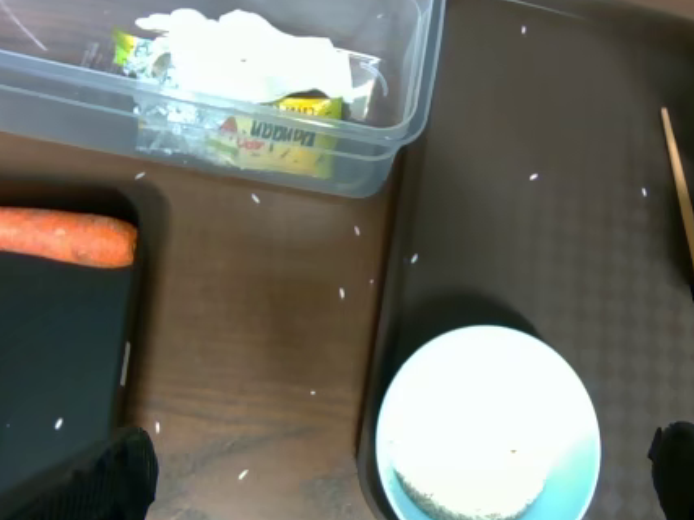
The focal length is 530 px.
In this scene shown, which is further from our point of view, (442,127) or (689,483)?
(442,127)

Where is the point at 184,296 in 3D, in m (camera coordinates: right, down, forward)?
(-0.095, 0.022, 0.325)

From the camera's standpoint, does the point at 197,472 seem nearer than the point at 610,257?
Yes

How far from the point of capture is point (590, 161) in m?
0.37

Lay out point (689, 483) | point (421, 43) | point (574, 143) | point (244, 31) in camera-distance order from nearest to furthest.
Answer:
point (689, 483), point (421, 43), point (244, 31), point (574, 143)

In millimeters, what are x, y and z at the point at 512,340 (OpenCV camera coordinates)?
(92, 44, 283)

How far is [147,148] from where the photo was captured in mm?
332

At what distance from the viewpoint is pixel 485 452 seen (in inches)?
11.63

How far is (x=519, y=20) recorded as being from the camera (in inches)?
15.72

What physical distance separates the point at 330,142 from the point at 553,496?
8.85 inches

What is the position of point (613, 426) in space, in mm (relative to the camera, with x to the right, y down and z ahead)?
(168, 105, 314)

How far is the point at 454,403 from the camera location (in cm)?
30.0

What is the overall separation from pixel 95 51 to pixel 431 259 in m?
0.26

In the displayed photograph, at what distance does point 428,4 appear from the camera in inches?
11.45

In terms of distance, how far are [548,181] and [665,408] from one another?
17.1 cm

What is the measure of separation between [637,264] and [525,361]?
0.430 feet

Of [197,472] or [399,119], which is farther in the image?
[399,119]

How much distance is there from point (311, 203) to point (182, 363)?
0.405 feet

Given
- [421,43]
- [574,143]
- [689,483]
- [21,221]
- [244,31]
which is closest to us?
[689,483]

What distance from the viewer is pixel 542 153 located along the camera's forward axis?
36.7 cm

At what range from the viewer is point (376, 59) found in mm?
374

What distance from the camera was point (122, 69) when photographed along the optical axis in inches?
12.60

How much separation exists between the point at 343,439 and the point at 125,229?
16.8 cm
